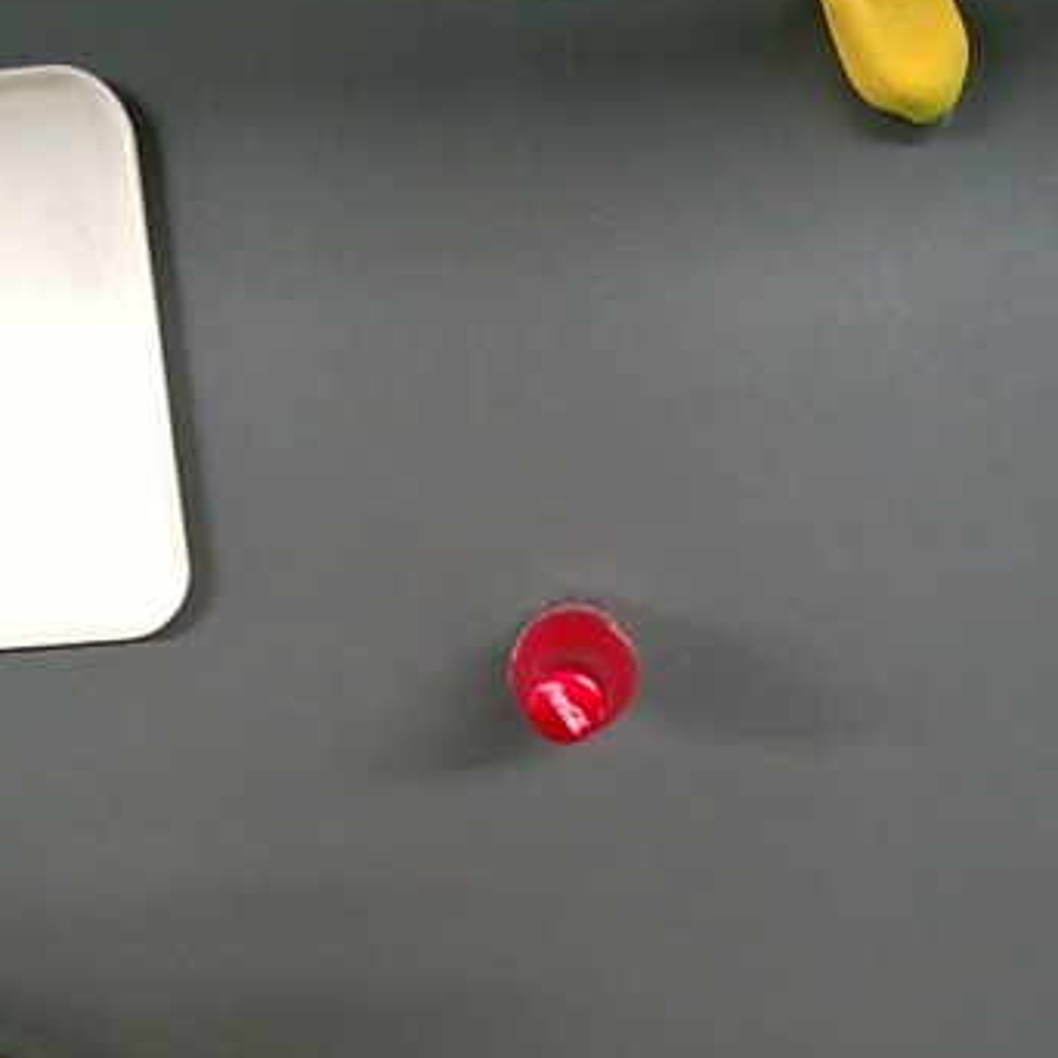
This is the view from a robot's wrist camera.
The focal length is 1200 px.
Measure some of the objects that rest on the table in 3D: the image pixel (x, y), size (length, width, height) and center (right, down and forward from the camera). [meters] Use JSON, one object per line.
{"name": "red bottle", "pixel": [573, 666], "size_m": [0.046, 0.043, 0.174], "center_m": [0.020, 0.053, 0.517]}

